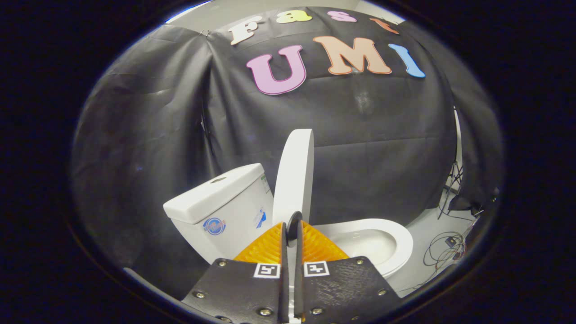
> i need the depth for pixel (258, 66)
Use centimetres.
Its depth is about 62.2 centimetres.
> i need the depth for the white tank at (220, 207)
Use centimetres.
Its depth is about 25.3 centimetres.
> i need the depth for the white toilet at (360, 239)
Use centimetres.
Its depth is about 42.8 centimetres.
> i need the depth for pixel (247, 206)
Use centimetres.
Its depth is about 34.6 centimetres.
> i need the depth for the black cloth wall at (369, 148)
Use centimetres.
Its depth is about 62.7 centimetres.
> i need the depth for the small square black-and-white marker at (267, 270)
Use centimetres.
Its depth is about 6.3 centimetres.
